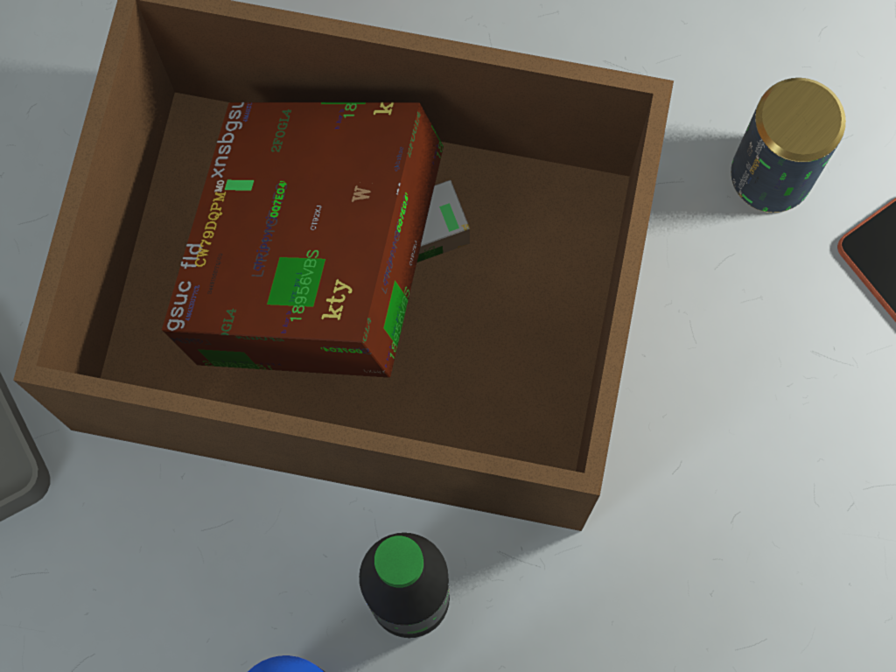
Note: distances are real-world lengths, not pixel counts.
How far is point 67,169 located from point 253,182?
193mm

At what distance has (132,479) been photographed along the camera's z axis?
125.5cm

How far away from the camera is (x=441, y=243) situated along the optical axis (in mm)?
1271

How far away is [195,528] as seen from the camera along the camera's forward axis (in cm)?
124.5

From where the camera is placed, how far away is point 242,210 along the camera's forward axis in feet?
3.96

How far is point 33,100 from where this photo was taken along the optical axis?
133.5 centimetres

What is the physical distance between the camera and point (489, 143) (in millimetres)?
1304

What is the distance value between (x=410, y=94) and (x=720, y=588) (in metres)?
0.44

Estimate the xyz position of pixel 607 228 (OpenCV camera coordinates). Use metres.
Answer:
(0.127, -0.085, 1.301)

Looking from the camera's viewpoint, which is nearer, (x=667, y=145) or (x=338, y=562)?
(x=338, y=562)

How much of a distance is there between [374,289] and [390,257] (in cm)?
3.5

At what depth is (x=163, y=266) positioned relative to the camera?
1.29 m

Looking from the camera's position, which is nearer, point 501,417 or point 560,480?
point 560,480

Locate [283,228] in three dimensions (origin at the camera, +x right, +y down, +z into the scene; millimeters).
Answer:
(-119, -78, 1189)

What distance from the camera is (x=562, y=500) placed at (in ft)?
3.69

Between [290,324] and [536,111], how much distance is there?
0.25 m

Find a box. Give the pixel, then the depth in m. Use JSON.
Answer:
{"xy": [306, 238], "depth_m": 1.179}
